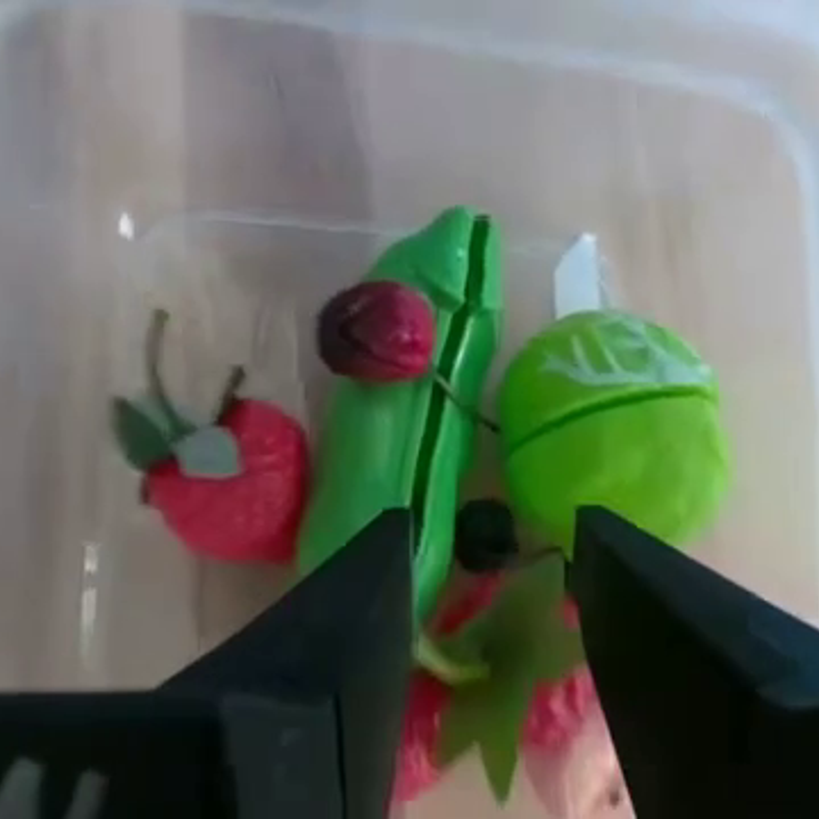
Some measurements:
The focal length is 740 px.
Input: Compared with panning left, does panning the camera right carry more or less chance of the strawberry at (224, 487) blocking the middle of the view?
Output: less
Input: Pushing it toward the image centre, which direction does the strawberry at (224, 487) go: left or right?
Output: right
